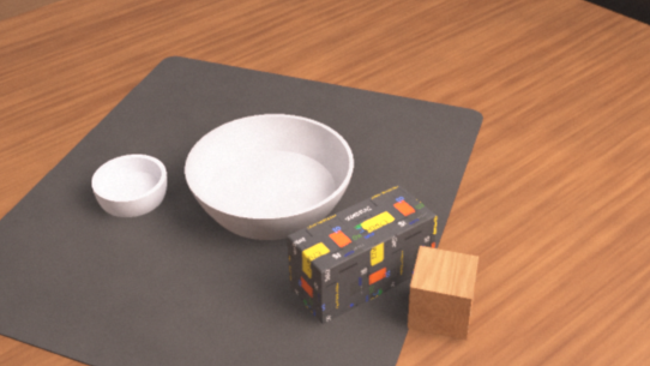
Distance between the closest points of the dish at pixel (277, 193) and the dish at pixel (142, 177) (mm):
23 mm
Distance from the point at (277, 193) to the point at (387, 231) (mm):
128 mm
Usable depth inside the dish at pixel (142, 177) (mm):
15 mm
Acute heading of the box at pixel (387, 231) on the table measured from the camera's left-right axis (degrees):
34°
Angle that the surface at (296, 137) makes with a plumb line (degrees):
24°
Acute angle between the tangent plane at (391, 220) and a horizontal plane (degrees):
0°
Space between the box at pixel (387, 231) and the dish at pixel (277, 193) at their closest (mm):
25 mm
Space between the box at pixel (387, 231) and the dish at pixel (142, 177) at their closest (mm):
138 mm
